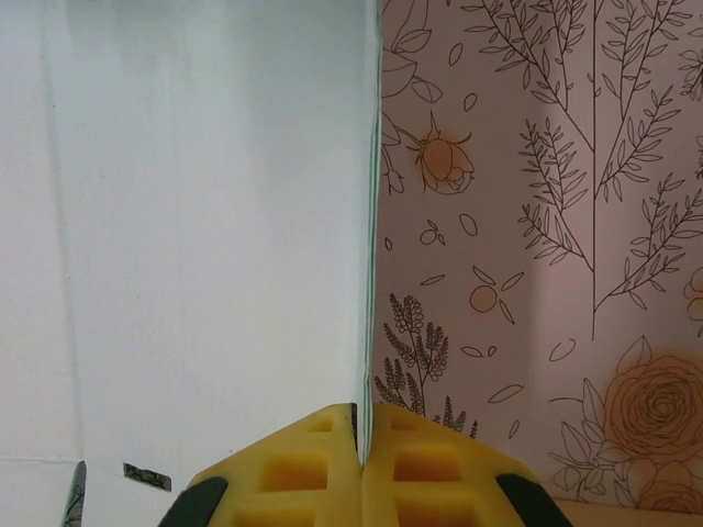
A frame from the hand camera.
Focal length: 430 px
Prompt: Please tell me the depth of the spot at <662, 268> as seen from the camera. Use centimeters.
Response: 14.6

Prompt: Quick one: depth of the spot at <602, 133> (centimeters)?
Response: 14.1

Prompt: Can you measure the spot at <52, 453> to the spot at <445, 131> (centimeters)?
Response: 16.7

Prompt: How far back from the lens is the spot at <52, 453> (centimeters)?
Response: 14.0

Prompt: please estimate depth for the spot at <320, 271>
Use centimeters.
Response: 13.1

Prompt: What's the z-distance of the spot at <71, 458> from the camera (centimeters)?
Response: 13.9

